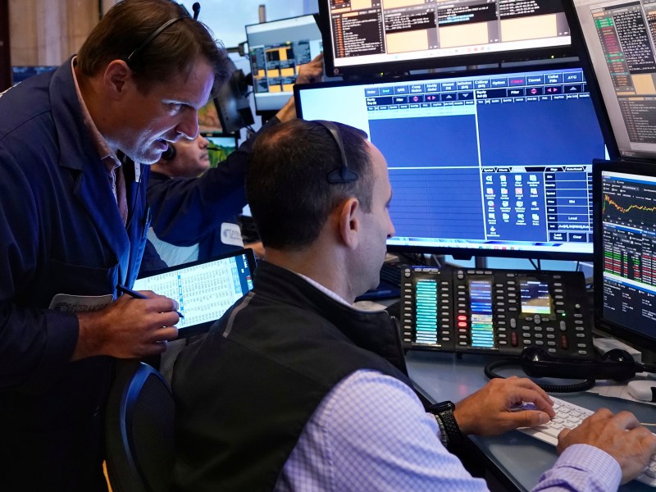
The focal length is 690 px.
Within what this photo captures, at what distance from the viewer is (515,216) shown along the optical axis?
1.73m

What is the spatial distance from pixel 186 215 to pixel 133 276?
59 centimetres

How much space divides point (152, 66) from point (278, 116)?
815 millimetres

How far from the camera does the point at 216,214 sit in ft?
7.47

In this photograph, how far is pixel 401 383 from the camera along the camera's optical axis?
0.93 meters

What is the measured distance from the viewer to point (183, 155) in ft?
9.23

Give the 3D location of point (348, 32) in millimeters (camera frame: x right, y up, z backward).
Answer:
(57, 605, -1944)

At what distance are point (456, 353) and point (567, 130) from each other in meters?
0.59

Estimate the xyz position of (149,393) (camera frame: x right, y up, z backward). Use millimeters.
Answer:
(-275, -227, -1063)

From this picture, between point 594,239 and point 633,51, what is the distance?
16.1 inches

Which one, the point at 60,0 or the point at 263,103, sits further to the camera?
the point at 60,0

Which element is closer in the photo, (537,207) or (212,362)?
(212,362)

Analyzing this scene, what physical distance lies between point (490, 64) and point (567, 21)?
0.36 metres

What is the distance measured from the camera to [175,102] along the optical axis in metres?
1.45

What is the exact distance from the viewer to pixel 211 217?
229 cm

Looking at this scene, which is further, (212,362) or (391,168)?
(391,168)

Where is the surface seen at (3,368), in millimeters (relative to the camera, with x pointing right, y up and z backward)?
(-612, -231, -1302)

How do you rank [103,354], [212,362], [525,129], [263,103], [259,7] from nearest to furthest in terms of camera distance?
[212,362], [103,354], [525,129], [263,103], [259,7]

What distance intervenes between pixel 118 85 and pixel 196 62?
167mm

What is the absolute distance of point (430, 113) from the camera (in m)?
1.79

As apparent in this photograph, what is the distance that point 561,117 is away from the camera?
1624 mm

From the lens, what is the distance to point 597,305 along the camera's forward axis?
1548mm

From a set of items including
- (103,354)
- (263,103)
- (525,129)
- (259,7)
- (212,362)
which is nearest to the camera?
(212,362)
